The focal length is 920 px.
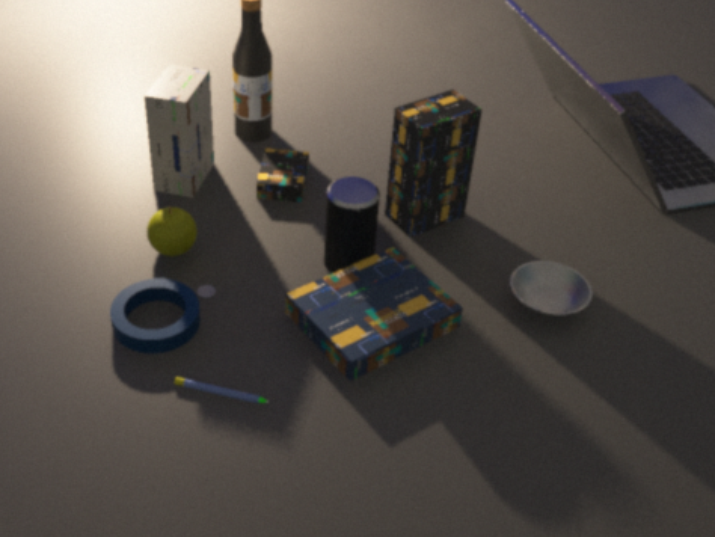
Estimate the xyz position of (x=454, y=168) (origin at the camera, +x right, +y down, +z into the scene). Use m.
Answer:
(0.129, -0.134, 1.241)

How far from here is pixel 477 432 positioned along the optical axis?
3.369ft

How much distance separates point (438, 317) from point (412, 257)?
15.5cm

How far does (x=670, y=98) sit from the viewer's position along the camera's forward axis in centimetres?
157.5

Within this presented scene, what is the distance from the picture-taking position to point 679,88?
1603mm

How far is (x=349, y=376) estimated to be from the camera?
1.065 meters

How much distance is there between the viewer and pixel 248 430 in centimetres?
100.5

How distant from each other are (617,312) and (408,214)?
0.965 ft

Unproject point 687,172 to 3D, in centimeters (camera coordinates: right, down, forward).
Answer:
(48.5, -14.2, 141.1)

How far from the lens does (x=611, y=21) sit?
1.814 meters

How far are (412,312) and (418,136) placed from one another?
229mm

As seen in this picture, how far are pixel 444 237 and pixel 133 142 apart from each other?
514mm

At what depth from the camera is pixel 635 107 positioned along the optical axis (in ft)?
5.070

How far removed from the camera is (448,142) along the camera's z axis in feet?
3.948
